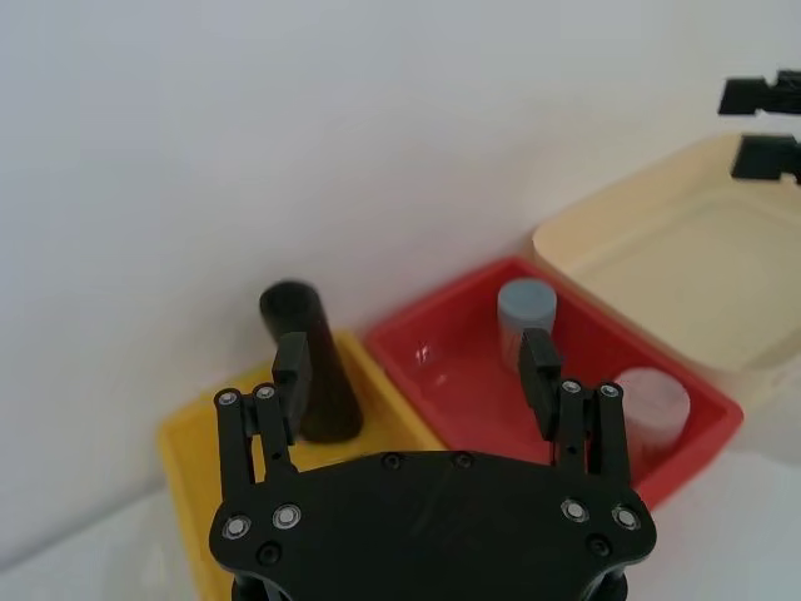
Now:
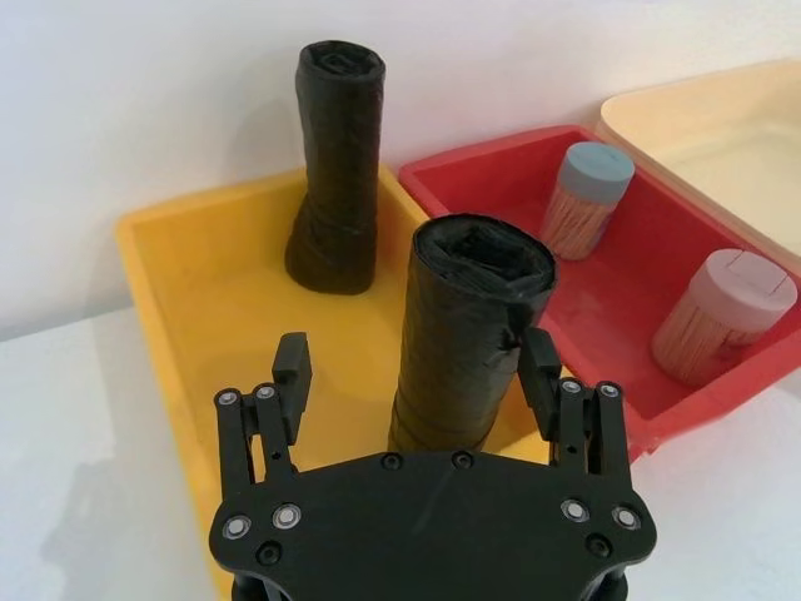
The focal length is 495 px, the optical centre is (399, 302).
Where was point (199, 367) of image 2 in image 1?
hidden
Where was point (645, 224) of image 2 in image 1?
[582, 338]
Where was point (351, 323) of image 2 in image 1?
hidden
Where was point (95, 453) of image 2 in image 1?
out of view
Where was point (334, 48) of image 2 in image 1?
[280, 289]
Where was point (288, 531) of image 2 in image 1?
on the gripper
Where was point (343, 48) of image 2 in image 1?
[287, 287]
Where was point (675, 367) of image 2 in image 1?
hidden
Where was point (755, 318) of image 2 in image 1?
[660, 436]
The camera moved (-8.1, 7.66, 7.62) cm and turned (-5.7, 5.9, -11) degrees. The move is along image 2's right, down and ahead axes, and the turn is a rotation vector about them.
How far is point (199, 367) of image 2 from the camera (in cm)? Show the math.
Same point in image 1: hidden, so can't triangulate
Estimated depth: about 31.2 cm
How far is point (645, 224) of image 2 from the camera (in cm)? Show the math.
Same point in image 1: (582, 338)
Lens distortion: small
With the camera's turn undone = (582, 338) rotated by (5.7, -5.9, 11) degrees = (520, 317)
Parallax in x = 520 - 645 = -125 px
Pixels from centre = 520 - 399 = 121 px
Depth = (focal length * move right - pixels from centre * move ahead) / parallax = (495 * (-8.1) - 121 * 7.62) / (-125) = (-4009.5 - 922.02) / (-125) = -4931.52 / (-125) = 39.5 cm
